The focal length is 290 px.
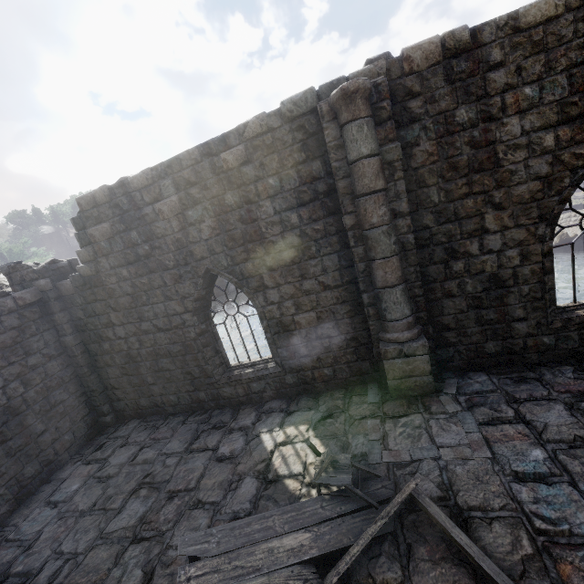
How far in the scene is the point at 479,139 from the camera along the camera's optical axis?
18.4 feet

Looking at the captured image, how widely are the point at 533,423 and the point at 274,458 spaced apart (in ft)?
16.5

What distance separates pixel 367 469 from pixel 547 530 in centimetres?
237

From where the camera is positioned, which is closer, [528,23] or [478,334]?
[528,23]

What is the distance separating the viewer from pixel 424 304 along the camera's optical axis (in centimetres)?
649

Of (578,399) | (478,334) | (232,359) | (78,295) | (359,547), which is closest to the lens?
(359,547)

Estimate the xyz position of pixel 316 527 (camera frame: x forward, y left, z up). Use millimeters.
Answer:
(4332, -359, -3499)

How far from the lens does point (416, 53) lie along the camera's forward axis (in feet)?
17.3

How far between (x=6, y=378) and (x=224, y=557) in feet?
24.4

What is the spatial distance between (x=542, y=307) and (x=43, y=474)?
12951 mm

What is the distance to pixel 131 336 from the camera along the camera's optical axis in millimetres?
8727

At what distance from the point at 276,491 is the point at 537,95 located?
8715mm

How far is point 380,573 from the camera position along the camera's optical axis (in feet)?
12.8

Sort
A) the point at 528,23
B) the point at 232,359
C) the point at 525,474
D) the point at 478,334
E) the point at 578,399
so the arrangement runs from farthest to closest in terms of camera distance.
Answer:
1. the point at 232,359
2. the point at 478,334
3. the point at 578,399
4. the point at 528,23
5. the point at 525,474

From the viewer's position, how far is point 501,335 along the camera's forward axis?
6641 millimetres

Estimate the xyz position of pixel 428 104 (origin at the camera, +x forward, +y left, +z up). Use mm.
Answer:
(5578, -2606, 3582)

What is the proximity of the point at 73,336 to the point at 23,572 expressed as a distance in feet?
17.9

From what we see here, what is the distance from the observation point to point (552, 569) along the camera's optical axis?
11.2ft

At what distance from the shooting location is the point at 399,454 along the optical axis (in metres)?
5.45

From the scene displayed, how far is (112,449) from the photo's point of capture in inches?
330

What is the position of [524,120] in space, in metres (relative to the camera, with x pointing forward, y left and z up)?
(5.39, -4.29, 3.16)

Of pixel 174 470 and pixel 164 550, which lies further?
pixel 174 470

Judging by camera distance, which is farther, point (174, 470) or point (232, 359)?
point (232, 359)
